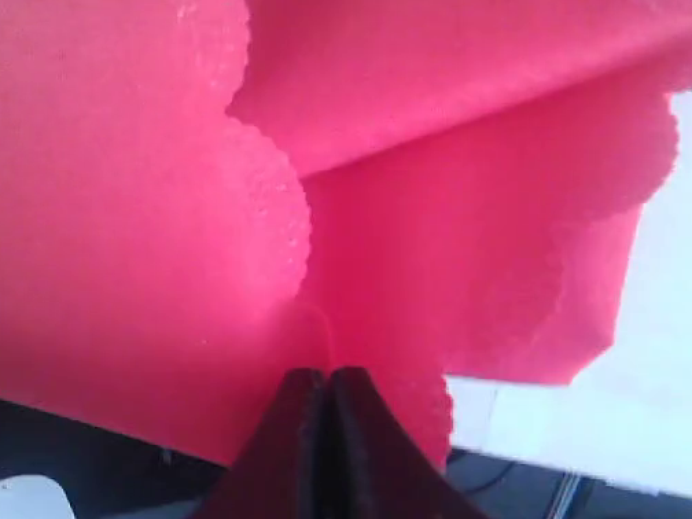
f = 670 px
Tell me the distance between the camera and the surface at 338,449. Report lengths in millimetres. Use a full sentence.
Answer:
From the viewpoint of this photo, the surface at 338,449 is 98 mm away.
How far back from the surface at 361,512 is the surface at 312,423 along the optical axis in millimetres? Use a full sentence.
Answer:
How much farther the surface at 312,423 is than the surface at 361,512 from the camera: 21 mm.
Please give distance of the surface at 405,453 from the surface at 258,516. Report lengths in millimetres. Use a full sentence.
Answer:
The distance separating the surface at 405,453 and the surface at 258,516 is roughly 22 mm.
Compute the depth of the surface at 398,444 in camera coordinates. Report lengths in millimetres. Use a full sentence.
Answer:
Relative to the camera, the surface at 398,444 sits at a depth of 91 mm.
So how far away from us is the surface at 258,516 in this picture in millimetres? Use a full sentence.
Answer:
Looking through the camera, the surface at 258,516 is about 74 mm away.
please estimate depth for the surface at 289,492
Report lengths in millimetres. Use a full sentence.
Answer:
Seen from the camera, the surface at 289,492 lies at a depth of 79 mm.
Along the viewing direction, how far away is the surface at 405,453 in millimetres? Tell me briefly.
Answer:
The surface at 405,453 is at a depth of 89 mm.
